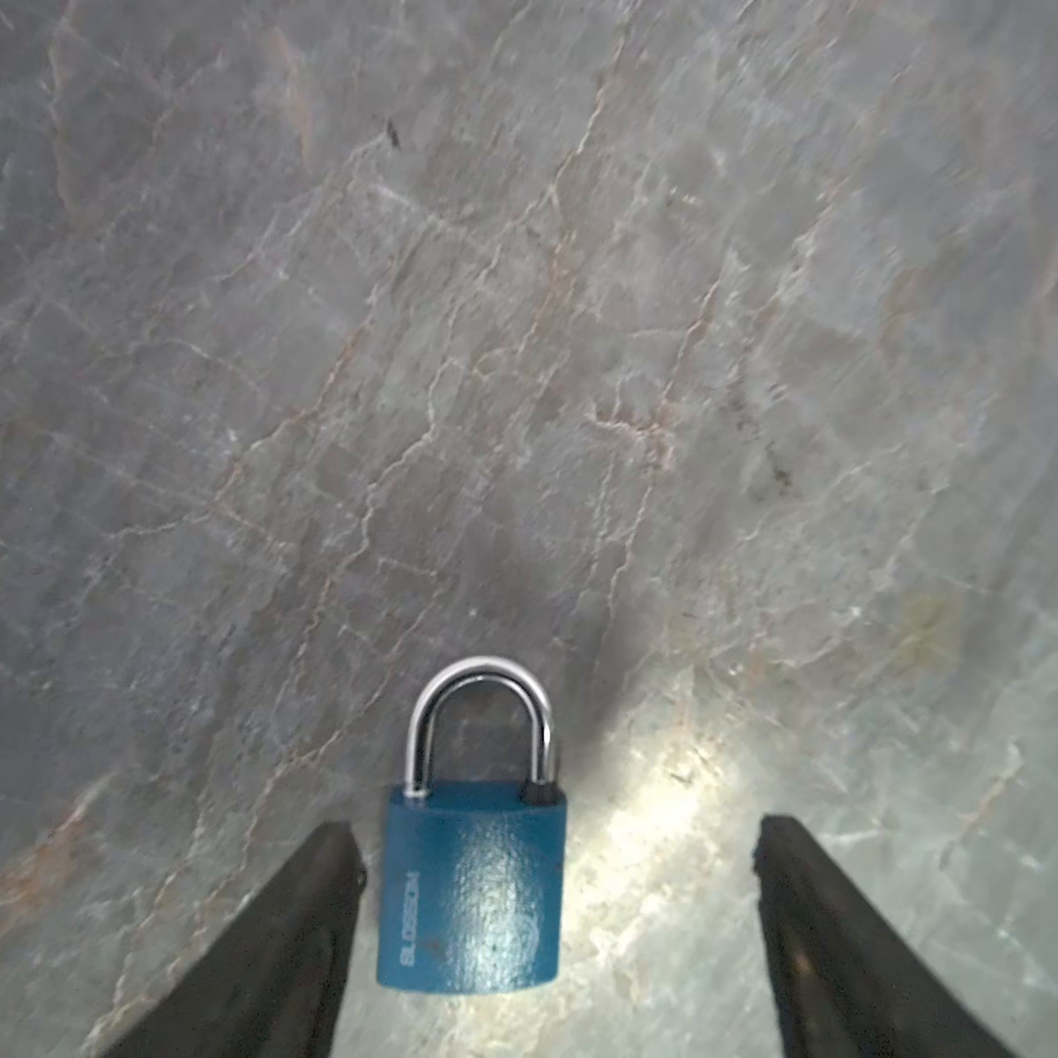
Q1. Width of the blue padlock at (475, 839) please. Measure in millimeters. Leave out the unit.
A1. 36

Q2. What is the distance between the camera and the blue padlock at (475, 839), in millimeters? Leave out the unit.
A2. 120

